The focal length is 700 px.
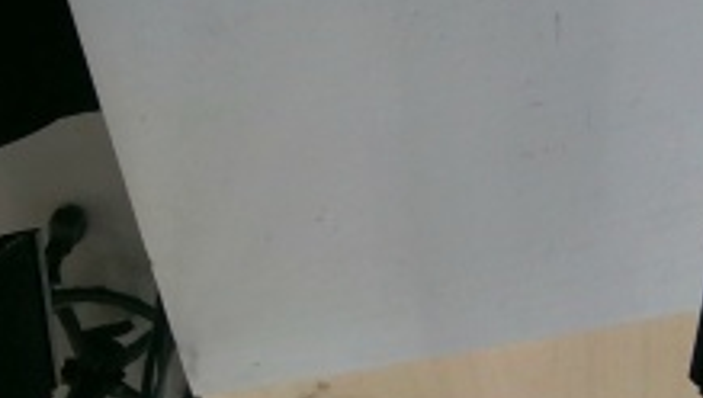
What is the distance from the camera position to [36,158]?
3.515ft

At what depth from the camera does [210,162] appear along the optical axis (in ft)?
1.214

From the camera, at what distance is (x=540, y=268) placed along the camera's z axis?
408 mm

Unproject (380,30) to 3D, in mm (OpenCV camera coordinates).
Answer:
(14, -84, 354)

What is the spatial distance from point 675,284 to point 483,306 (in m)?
0.112

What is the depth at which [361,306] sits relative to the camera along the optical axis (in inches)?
16.09

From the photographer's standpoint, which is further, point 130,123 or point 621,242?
point 621,242

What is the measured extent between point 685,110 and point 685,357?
17.4 cm

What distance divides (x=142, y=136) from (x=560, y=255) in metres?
0.241

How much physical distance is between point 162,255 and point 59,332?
83.8cm

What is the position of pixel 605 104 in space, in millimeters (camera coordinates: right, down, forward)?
(132, -49, 377)

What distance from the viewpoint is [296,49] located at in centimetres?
35.4

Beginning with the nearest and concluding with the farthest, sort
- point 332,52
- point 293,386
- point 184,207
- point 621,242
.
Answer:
1. point 332,52
2. point 184,207
3. point 621,242
4. point 293,386

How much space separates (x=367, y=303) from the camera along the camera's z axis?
0.408 metres

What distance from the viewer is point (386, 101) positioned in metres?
0.367

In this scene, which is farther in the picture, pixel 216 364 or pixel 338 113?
pixel 216 364

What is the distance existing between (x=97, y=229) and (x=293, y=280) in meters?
0.815

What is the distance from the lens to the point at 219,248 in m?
0.389

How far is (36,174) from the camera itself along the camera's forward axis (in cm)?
108.1

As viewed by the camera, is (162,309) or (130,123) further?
(162,309)

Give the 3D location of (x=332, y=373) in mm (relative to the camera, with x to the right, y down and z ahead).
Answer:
(-12, 107, 425)

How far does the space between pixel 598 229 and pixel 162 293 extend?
0.250m

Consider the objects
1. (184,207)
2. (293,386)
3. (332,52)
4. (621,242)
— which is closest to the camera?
(332,52)
